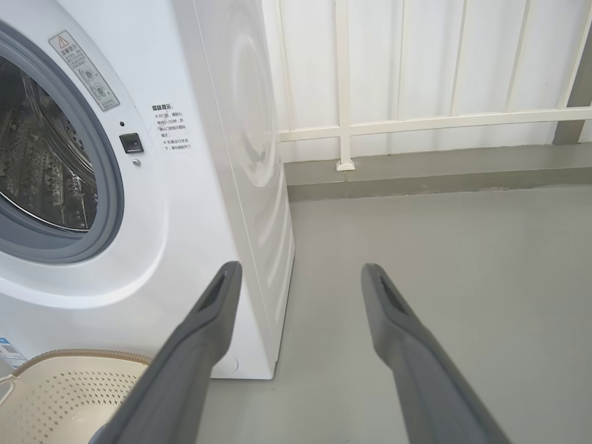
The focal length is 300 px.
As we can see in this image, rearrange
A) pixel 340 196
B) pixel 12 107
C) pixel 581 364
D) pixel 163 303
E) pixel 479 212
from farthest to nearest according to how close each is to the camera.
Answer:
pixel 340 196 → pixel 479 212 → pixel 12 107 → pixel 581 364 → pixel 163 303

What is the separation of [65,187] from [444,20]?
1162 mm

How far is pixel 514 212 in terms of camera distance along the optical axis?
91.0 cm

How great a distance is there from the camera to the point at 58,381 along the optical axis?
0.516 meters

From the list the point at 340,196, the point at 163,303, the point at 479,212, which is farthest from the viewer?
the point at 340,196

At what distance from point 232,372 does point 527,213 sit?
36.50 inches

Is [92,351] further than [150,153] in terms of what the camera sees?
Yes

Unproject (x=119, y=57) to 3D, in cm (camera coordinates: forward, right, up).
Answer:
(27.5, -16.5, 15.5)

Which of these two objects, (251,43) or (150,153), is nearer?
(150,153)

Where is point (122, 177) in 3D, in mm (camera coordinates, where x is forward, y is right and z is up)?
(365, -212, 55)

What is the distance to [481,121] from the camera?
3.366 ft

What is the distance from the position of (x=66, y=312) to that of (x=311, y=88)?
0.947 metres

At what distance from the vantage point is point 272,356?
535 mm

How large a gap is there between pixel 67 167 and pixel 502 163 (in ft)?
4.340

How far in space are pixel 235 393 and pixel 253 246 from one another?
11.43 inches

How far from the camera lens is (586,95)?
994 mm

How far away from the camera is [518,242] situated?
79.2 centimetres

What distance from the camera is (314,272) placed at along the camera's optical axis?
795 mm

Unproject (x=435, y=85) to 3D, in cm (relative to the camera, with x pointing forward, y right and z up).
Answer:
(103.5, 47.8, 46.9)

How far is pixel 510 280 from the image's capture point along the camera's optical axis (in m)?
0.685

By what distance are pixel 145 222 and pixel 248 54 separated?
0.973 ft

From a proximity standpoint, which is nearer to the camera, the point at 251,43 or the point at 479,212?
the point at 251,43

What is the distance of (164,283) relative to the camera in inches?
16.74
